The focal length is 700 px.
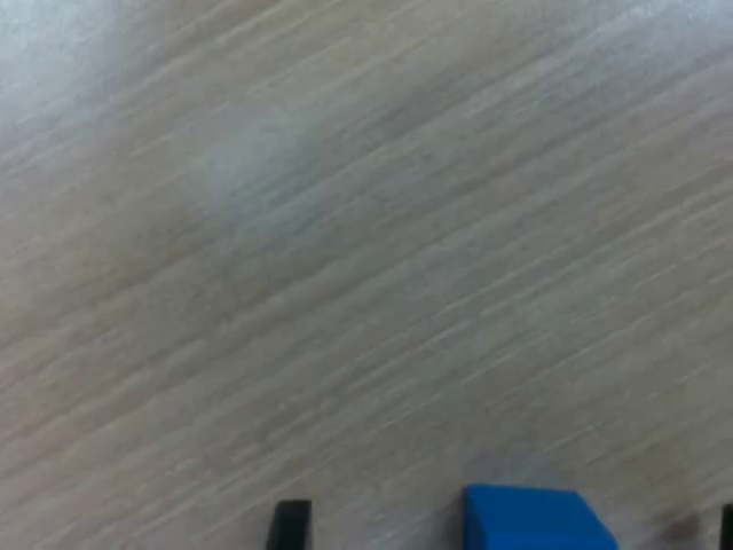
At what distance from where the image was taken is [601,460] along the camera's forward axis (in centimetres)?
15.7

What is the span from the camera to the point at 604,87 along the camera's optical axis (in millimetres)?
151

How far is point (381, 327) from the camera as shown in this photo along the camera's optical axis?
0.155 m

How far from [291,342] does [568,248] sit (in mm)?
64

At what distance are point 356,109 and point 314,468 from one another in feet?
0.262

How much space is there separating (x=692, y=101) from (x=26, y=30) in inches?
5.60

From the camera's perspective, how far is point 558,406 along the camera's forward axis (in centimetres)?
15.6

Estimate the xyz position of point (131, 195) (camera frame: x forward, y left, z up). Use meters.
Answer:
(0.152, 0.051, 0.018)

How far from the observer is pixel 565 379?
156 millimetres

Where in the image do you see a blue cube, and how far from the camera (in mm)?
(531, 520), 139 mm

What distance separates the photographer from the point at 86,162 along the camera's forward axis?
0.497 feet

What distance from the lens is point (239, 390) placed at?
0.156 m

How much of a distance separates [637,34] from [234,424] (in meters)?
0.121

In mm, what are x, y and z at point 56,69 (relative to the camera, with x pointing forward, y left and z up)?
(150, 65, 44)

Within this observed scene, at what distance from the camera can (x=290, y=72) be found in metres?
0.150
